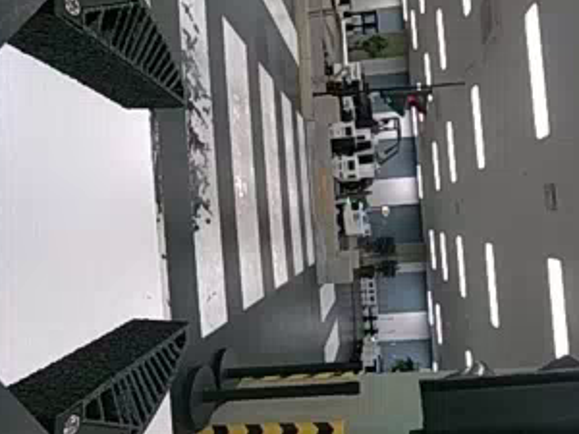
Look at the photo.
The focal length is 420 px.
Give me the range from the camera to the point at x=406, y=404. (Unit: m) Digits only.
2.399

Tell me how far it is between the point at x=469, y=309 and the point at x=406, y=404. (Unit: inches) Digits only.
238.1

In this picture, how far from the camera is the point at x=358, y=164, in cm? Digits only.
940.8

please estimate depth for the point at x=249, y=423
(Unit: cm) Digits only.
238.6

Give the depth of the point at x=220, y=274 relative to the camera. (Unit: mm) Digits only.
2829

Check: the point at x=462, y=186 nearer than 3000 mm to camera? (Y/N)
N

